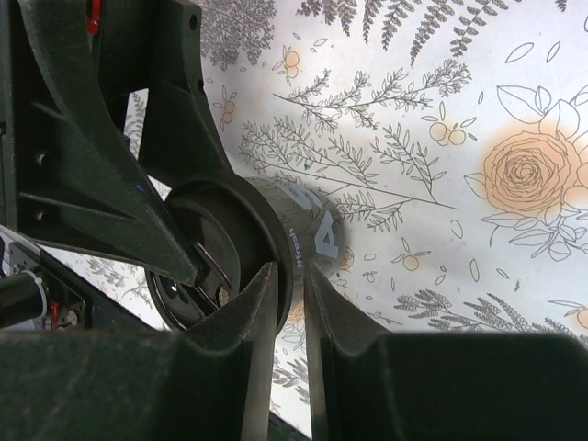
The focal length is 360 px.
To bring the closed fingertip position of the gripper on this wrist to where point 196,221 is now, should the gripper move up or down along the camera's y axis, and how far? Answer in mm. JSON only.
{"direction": "up", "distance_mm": 20}

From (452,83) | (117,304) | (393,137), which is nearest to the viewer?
(452,83)

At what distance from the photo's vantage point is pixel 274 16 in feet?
0.776

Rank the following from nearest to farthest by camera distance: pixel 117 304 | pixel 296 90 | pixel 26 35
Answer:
pixel 26 35
pixel 296 90
pixel 117 304

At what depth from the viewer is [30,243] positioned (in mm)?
499

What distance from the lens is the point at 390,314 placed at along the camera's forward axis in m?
0.229

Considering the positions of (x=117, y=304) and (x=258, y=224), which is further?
(x=117, y=304)

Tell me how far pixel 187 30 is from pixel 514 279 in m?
0.214

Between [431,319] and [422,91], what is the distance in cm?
13.2

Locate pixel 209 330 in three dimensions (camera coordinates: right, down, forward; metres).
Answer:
(-0.019, 0.023, 0.080)

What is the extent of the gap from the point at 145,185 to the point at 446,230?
0.518 ft

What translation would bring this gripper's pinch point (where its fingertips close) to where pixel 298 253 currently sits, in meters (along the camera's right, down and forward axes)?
(0.003, -0.006, 0.012)

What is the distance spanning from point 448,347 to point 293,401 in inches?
11.23

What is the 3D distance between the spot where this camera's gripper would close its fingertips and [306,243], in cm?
2.5

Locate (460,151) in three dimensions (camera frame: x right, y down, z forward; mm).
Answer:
(89, -39, 192)

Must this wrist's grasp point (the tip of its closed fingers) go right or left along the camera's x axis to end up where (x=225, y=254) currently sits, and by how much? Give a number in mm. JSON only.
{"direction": "left", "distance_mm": 26}

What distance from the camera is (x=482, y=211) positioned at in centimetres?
19.1

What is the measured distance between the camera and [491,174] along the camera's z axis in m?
0.186

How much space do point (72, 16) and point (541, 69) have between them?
19.6cm

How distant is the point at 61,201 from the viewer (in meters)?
0.149

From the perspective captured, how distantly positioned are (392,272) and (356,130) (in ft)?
0.297

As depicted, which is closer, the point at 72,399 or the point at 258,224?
the point at 72,399

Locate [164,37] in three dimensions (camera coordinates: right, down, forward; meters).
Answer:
(-0.066, -0.096, 0.183)

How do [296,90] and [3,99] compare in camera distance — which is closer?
[3,99]

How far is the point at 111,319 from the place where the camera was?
0.414 meters

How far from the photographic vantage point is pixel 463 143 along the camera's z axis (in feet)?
0.625

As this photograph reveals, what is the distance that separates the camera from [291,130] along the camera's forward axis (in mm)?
244
